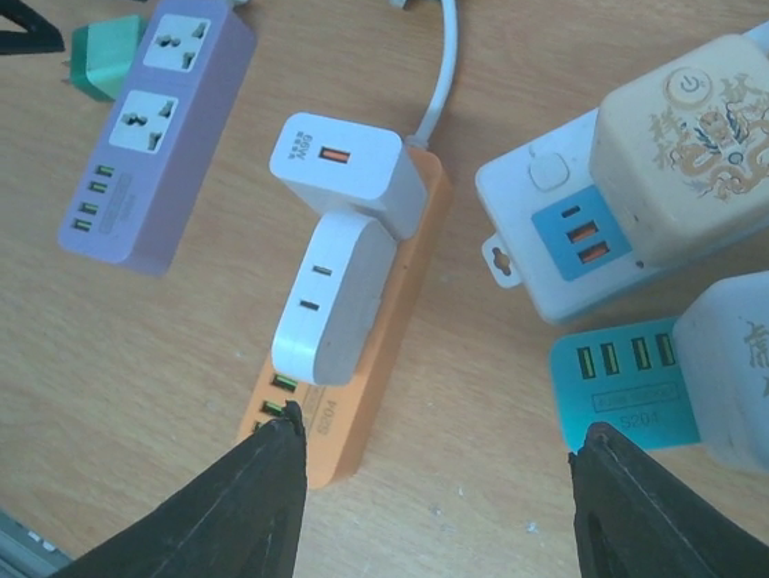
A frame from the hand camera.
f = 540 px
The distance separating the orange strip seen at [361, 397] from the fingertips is 14.5 centimeters.
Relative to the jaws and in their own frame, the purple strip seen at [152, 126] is 15.6 centimeters left, 1.0 centimeters up and 21.9 centimeters forward.
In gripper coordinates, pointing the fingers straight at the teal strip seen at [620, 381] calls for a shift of 7.1 centimeters right and 6.4 centimeters down.
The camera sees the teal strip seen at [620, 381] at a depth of 21.3 centimeters.
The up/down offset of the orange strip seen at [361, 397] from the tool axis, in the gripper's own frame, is 8.4 centimeters down.
